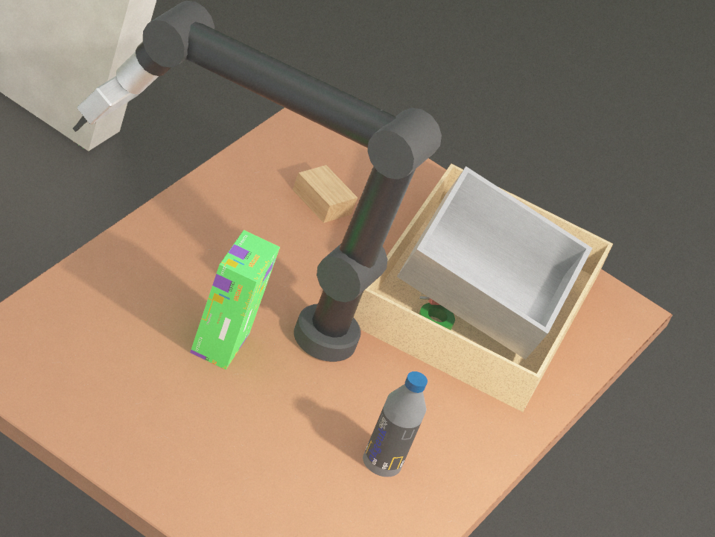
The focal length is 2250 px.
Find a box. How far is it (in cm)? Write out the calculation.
Position in the image: (234, 299)
Endpoints: (211, 363), (256, 235)
Apparent size = sqrt((256 - 211)^2 + (363 - 235)^2) = 136 px
True size ≈ 20.4 cm
Distance = focal length * true size / apparent size = 2250 * 20.4 / 136 = 337.5 cm
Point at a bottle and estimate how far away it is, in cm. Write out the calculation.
Position in the image: (396, 427)
Endpoints: (380, 416), (417, 431)
Apparent size = sqrt((417 - 380)^2 + (431 - 416)^2) = 40 px
True size ≈ 5.7 cm
Distance = focal length * true size / apparent size = 2250 * 5.7 / 40 = 320.6 cm
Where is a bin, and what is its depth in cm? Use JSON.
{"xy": [495, 263], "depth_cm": 357.5}
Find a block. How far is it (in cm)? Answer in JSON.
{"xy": [325, 193], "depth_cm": 366.7}
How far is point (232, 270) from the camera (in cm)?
323.4
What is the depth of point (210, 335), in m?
3.314
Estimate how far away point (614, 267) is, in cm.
501.3
